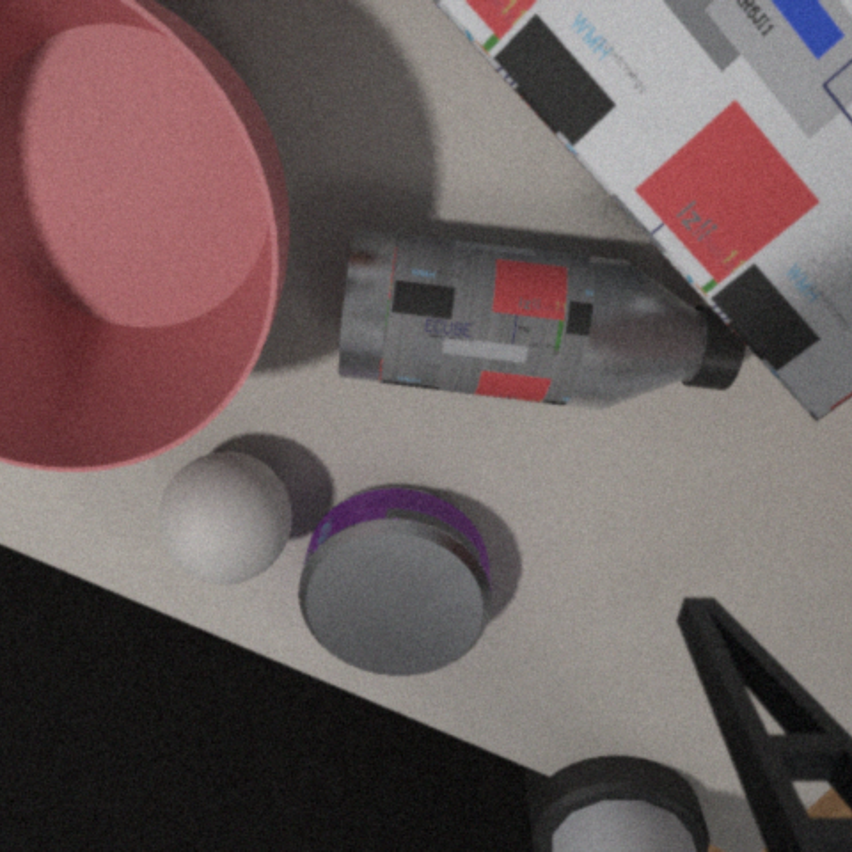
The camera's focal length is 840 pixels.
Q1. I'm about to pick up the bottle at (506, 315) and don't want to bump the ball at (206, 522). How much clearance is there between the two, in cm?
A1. 5.7 cm

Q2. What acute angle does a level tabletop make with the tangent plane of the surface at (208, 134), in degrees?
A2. 0 degrees

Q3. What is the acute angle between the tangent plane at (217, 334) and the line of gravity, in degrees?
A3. 16 degrees

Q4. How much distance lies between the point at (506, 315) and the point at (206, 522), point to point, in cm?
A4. 14.2 cm

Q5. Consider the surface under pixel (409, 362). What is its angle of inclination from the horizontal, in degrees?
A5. 23 degrees

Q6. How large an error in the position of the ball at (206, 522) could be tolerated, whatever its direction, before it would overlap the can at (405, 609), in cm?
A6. 1.2 cm

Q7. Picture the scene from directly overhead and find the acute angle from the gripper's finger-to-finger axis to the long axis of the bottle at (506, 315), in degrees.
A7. 5 degrees

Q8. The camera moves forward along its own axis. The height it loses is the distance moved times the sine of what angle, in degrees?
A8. 64 degrees

